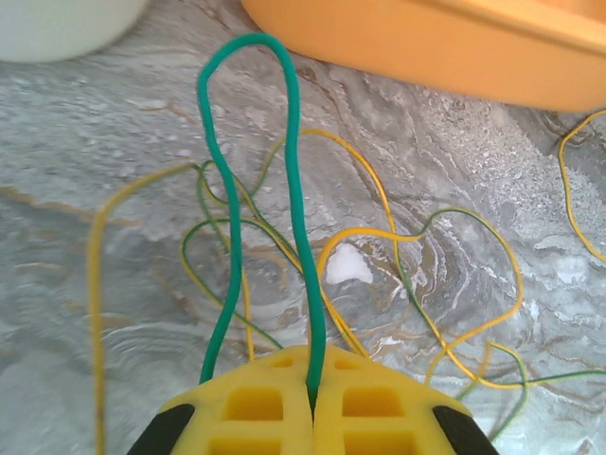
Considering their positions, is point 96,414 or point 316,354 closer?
point 316,354

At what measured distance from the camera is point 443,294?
17.3cm

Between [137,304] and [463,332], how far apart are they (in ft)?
0.463

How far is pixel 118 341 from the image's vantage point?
0.129 meters

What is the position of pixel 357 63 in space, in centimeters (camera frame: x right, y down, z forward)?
(2.2, -7.2, 16.3)

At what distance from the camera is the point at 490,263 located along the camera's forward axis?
0.185 m

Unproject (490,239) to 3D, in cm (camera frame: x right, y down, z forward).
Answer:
(9.2, 0.6, 18.7)

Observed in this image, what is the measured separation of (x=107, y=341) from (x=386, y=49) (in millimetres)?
152

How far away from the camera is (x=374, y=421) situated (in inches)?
2.33

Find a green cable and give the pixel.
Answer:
[295, 190]

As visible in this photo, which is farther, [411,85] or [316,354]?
[411,85]

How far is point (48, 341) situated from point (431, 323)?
0.150 meters

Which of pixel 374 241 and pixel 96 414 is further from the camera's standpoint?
pixel 374 241

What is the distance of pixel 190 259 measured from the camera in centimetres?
14.2

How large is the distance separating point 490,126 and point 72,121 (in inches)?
7.86

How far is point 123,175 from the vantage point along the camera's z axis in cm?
14.0

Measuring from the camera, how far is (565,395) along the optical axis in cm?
18.4

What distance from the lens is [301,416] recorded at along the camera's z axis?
0.198 ft
